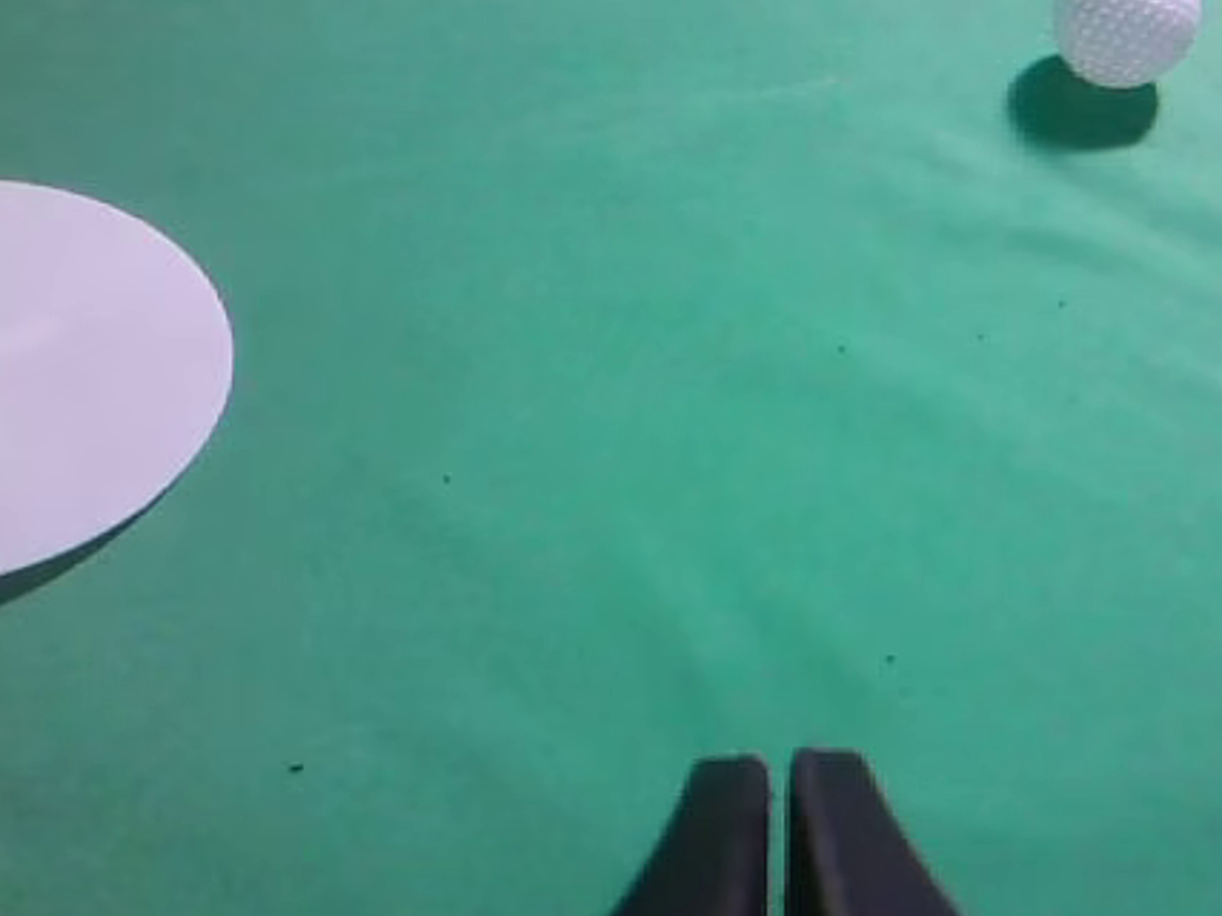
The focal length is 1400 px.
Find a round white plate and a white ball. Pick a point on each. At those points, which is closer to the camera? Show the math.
Round white plate: at (38, 347), depth ≈ 31.9 cm
White ball: at (1126, 10), depth ≈ 37.8 cm
Depths: 31.9 < 37.8
Closer: round white plate
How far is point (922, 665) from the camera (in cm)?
29.0
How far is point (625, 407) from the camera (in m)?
0.327
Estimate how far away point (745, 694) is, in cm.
28.4
